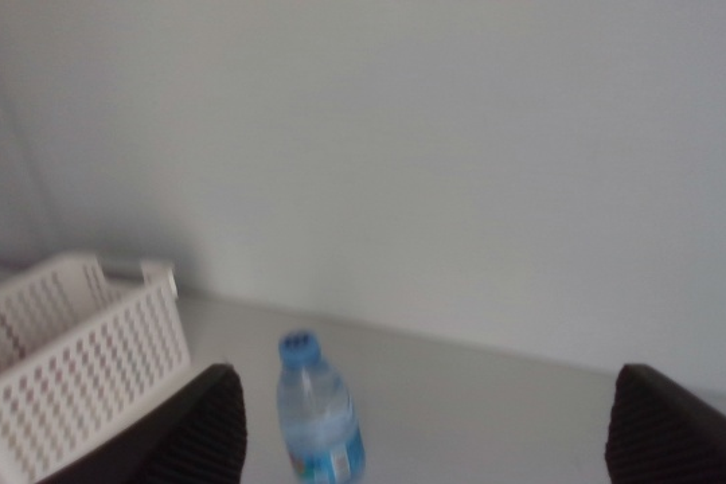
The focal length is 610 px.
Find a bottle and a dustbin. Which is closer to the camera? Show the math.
Bottle: at (320, 425), depth ≈ 47.2 cm
Dustbin: at (67, 356), depth ≈ 56.4 cm
Depths: 47.2 < 56.4
Closer: bottle
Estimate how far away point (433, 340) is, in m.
0.724
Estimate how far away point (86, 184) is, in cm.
85.8
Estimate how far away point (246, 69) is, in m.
0.645
